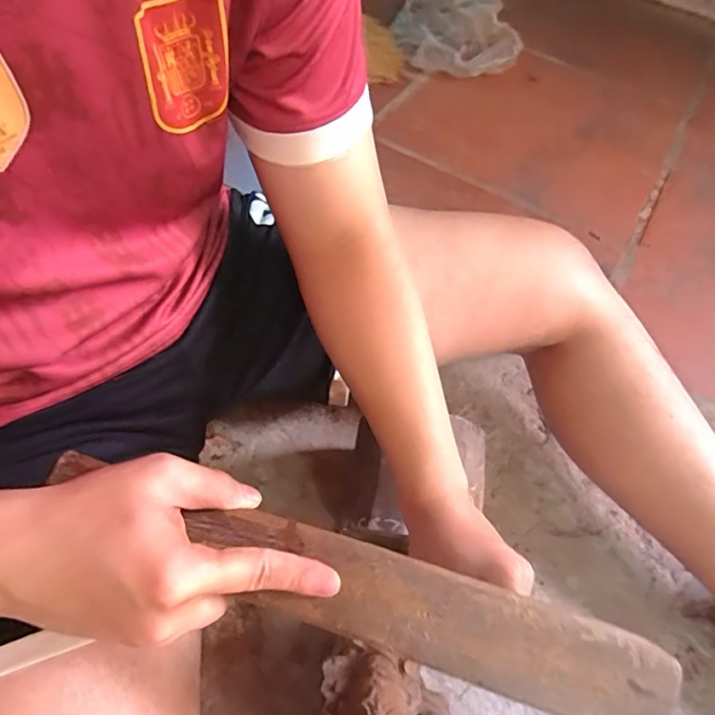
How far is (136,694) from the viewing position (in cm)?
31.1

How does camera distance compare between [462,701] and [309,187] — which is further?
[462,701]

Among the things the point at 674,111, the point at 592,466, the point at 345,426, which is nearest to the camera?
the point at 592,466

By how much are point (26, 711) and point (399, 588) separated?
21.6 cm

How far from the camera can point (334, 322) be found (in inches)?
15.77

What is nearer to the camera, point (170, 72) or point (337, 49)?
point (170, 72)

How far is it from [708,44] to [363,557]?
1.531 meters

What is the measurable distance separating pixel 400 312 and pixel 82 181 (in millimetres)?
225

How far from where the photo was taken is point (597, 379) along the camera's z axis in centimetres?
50.5

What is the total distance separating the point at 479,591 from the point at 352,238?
0.806 feet

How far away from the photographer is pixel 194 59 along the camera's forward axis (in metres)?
0.258

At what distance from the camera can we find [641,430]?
0.486m

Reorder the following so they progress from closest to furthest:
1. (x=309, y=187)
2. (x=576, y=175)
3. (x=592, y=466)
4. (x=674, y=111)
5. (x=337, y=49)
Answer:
(x=337, y=49) < (x=309, y=187) < (x=592, y=466) < (x=576, y=175) < (x=674, y=111)

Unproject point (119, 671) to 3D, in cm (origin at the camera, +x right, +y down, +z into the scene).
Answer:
(-14.6, 19.2, 31.1)

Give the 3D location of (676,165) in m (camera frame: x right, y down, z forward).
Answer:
(0.589, -0.355, 0.961)

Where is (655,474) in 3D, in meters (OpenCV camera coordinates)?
(0.277, 0.109, 0.481)

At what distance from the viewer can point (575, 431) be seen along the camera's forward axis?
532mm

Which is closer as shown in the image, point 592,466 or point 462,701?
point 462,701

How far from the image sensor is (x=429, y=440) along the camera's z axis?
38.6cm

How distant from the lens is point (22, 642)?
11.41 inches

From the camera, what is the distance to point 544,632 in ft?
0.895

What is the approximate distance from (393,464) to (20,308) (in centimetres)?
26.9

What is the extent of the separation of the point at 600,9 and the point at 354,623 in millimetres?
1511
